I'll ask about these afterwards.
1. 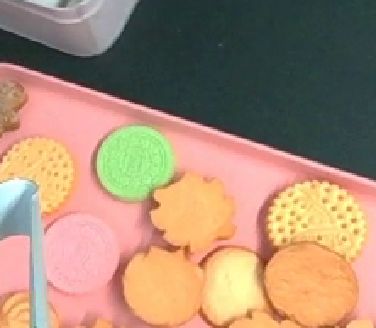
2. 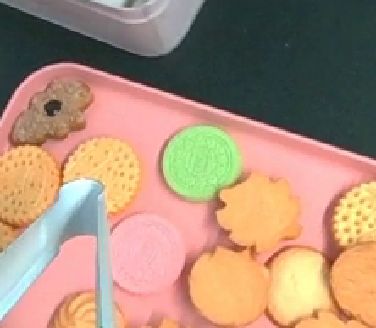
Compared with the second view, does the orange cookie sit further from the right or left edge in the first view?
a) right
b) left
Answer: a
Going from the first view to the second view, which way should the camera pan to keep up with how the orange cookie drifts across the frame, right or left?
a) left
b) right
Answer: b
